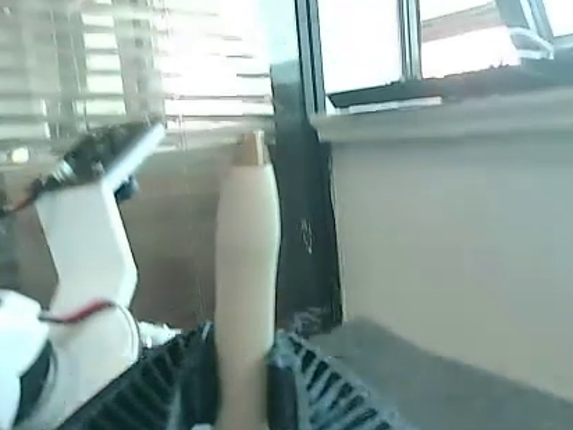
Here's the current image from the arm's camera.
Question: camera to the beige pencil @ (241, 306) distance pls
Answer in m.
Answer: 0.116m

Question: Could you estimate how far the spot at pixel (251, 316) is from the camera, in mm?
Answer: 117mm

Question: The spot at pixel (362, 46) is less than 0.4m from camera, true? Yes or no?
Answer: no

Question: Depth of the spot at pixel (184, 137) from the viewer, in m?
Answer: 0.793m

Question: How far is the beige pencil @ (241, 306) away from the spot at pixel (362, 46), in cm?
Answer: 74.9cm

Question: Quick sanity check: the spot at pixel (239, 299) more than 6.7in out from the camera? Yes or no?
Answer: no

